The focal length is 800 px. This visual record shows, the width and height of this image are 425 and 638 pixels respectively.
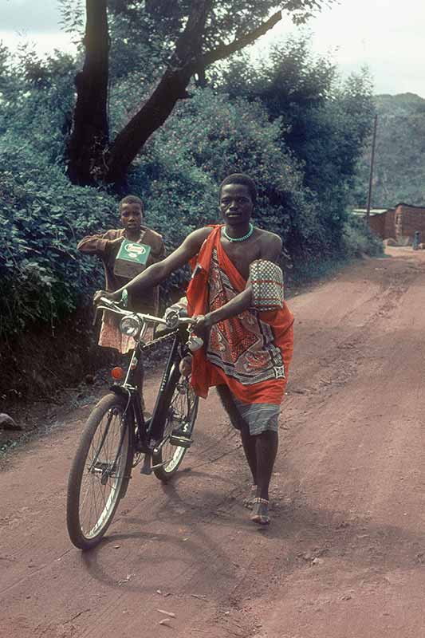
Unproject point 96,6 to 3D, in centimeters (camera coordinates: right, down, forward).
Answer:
(-173, -464, 1196)

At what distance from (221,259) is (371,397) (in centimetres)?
384

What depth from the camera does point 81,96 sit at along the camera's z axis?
1216cm

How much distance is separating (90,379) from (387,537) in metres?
4.88

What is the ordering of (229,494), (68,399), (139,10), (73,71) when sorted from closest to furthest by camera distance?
(229,494) < (68,399) < (73,71) < (139,10)

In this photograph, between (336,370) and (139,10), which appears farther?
(139,10)

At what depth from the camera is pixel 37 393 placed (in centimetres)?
810

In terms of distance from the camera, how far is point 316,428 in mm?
7152

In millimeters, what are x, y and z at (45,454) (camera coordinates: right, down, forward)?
(-1345, 1092, 6461)

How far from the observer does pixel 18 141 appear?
39.8 feet

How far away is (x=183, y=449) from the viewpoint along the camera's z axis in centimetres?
593

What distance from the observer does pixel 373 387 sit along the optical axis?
8.68m

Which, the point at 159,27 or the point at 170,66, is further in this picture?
the point at 159,27

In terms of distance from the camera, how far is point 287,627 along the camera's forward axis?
3.69 m

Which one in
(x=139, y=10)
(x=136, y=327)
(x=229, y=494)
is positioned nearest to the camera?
(x=136, y=327)

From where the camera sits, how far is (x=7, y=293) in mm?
7660

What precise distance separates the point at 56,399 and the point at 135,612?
15.2 ft

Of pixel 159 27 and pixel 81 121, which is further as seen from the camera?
pixel 159 27

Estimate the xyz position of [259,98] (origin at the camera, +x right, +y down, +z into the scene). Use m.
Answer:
(1.36, -6.37, 23.23)

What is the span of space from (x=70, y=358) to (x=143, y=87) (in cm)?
1159

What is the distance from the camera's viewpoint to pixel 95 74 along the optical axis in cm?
1198

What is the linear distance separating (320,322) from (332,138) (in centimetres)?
1380

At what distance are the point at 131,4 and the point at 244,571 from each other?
2025 centimetres
